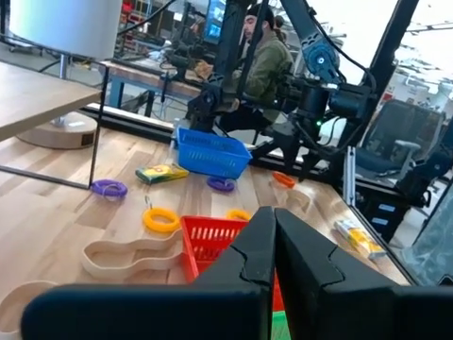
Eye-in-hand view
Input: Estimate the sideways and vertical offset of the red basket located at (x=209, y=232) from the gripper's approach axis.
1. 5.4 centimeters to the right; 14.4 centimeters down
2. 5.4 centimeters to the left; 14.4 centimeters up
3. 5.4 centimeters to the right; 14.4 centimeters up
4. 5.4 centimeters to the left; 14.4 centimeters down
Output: 4. 5.4 centimeters to the left; 14.4 centimeters down
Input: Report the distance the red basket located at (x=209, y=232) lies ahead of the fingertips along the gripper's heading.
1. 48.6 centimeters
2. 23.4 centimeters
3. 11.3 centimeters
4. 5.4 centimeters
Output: 2. 23.4 centimeters
